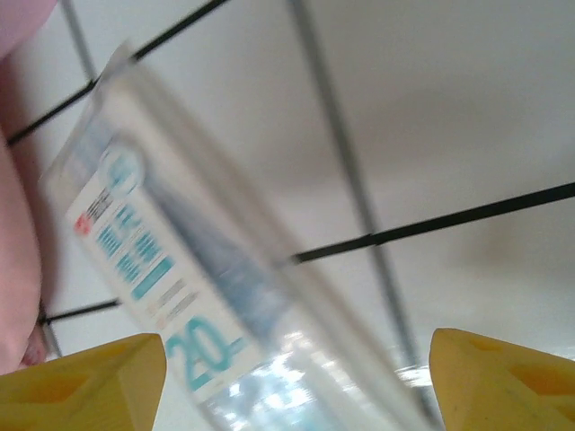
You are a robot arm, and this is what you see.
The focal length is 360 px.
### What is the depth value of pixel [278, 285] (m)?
0.142m

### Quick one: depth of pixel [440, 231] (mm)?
115mm

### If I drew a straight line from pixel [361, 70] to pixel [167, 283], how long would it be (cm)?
12.2cm

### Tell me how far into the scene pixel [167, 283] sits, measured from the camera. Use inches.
6.5in

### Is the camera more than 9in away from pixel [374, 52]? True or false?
false

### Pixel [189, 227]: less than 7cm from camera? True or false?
false

